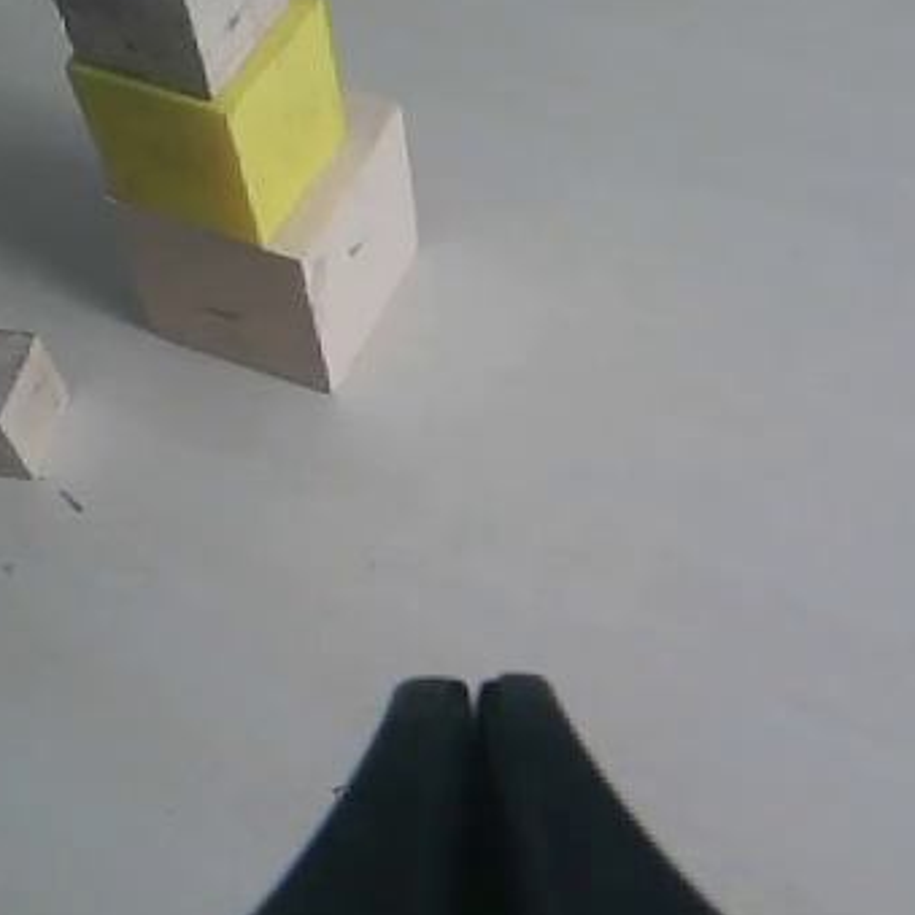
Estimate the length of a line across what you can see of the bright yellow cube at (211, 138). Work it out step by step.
Actual span ≈ 8.3 cm
Edges: (106, 170), (341, 99)
Apparent span = √((341 − 106)² + (170 − 99)²) = 245 px
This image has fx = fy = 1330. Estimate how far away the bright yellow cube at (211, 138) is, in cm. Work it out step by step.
Depth = focal length × actual span / apparent span = 1330 × 8.3 / 245 = 45.1 cm
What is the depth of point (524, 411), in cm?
50.3
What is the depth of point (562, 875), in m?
0.08
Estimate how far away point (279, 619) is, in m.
0.46
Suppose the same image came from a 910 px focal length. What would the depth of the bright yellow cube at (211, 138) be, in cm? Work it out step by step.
Depth = focal length × actual span / apparent span = 910 × 8.3 / 245 = 30.8 cm
